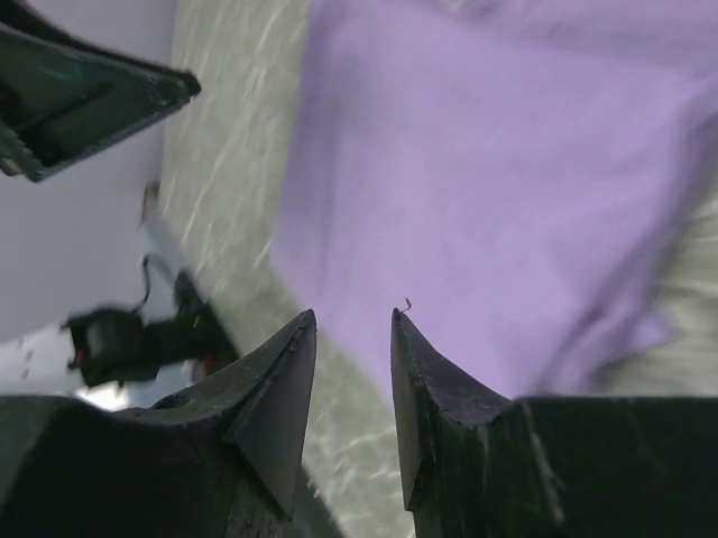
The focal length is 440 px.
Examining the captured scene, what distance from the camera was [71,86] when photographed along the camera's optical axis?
211 mm

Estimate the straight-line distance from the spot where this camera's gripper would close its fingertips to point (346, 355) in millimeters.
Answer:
209

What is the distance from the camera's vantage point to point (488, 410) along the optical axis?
2.69 inches

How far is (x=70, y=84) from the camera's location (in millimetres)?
211

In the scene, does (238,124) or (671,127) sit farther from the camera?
(238,124)

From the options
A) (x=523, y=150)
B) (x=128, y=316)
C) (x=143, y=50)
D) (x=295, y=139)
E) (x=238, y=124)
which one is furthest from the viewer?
(x=143, y=50)

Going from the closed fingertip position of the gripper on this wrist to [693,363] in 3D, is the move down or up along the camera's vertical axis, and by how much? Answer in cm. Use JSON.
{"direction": "down", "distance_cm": 2.0}

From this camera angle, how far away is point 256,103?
1.358ft

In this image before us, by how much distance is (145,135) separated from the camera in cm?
66.0

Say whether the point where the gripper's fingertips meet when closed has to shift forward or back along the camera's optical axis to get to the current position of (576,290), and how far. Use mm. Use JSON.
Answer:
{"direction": "forward", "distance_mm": 57}

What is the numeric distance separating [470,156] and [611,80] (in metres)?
0.076

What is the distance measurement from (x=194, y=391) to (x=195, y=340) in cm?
49.3

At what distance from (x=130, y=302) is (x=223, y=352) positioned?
1.348 feet

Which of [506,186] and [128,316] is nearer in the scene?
[506,186]

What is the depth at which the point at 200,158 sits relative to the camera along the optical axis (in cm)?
53.3

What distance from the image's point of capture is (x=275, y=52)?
14.92 inches

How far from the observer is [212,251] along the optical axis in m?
0.539

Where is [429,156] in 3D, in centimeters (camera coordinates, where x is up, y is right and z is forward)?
(6.6, 3.6, 26.3)

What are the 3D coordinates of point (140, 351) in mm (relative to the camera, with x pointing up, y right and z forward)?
(-94, -252, 486)

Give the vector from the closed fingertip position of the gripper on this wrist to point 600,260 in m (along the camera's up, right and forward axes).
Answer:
(0.021, 0.109, 0.046)

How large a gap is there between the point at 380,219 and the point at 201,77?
342 millimetres

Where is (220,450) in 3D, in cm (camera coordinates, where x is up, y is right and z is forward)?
(-2.5, -2.0, 6.0)

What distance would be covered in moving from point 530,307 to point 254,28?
1.155ft

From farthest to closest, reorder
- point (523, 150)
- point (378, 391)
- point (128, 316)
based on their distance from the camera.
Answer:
point (128, 316) → point (378, 391) → point (523, 150)

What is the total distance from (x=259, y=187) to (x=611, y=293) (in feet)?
1.078

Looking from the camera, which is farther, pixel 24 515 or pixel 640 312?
pixel 640 312

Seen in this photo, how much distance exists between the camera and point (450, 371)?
93mm
